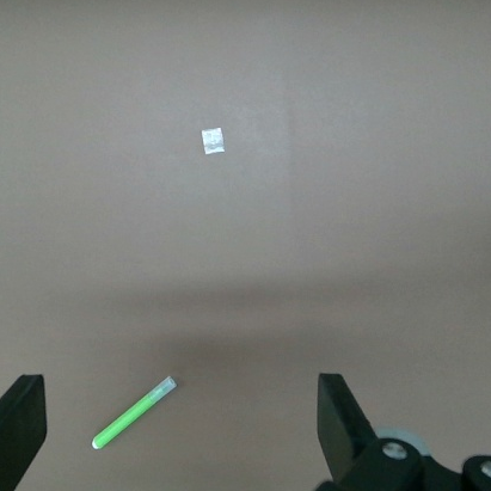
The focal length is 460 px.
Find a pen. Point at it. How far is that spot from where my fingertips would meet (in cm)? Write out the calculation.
Where the fingertips would meet: at (182, 384), depth ~ 16.4 cm
Pen: at (135, 413), depth ~ 57.9 cm
Ahead = object depth - fingertip depth = 57.9 - 16.4 = 41.5 cm
Right of the fingertips ~ -8.5 cm
Down from the fingertips ~ 19.5 cm
Distance = sqrt(ahead**2 + right**2 + down**2) = sqrt(41.5**2 + (-8.5)**2 + 19.5**2) = 46.6 cm
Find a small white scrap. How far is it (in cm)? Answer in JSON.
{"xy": [212, 142], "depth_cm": 56.8}
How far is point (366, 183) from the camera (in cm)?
55.9
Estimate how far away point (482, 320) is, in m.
0.558
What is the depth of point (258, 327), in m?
0.575
